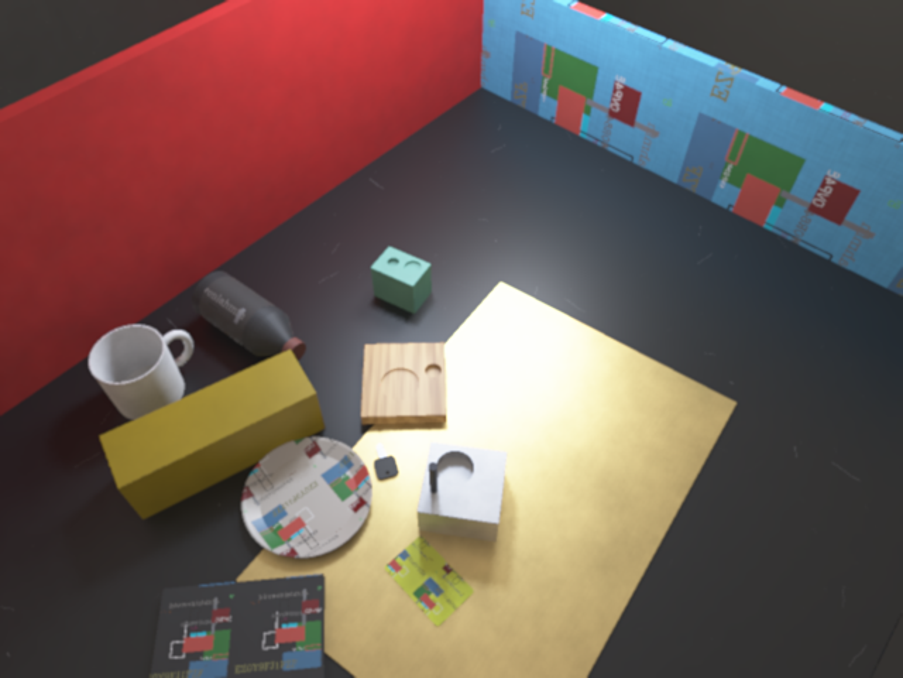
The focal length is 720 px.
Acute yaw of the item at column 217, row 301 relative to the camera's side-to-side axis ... 38°
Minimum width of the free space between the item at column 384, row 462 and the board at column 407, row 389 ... 3 centimeters
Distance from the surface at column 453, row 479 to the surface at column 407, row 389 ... 15 centimeters
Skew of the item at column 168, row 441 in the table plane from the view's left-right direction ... 32°
